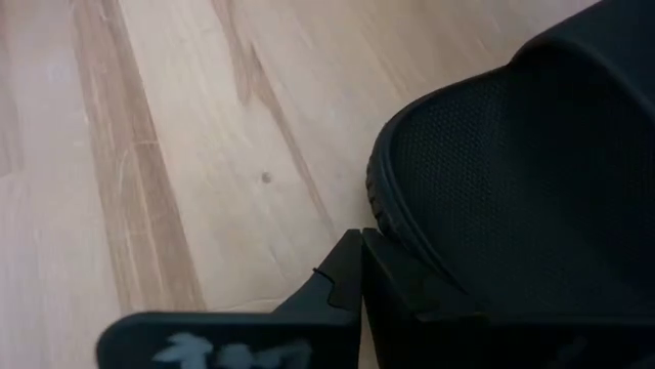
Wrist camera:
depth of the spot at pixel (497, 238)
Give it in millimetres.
96 mm

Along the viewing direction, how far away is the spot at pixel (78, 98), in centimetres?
12.0 cm

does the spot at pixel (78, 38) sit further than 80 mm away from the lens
Yep

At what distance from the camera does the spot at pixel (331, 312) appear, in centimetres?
5.7 cm

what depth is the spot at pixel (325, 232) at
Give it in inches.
4.3 in

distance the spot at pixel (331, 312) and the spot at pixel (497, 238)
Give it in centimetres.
6.3 cm

